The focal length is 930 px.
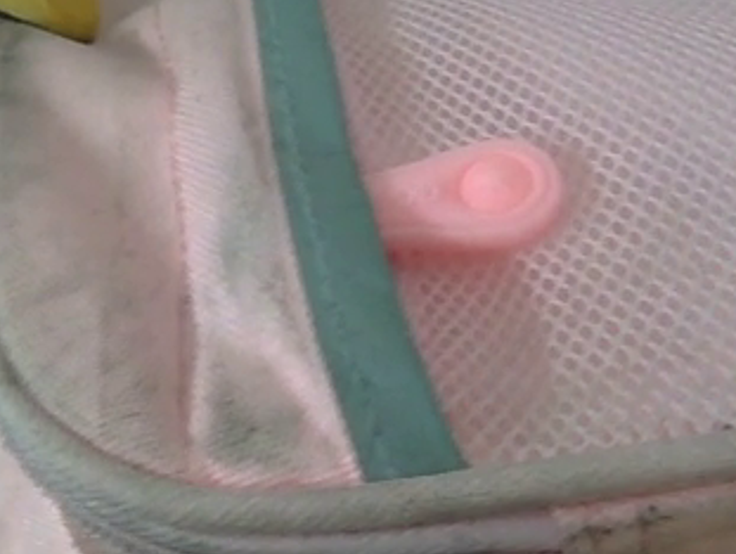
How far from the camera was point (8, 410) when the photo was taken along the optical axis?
4.02 inches

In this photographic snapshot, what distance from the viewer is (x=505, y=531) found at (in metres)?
0.08

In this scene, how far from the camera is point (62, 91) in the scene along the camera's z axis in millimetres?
138

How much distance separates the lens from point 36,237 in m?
0.12

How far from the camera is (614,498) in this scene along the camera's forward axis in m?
0.08
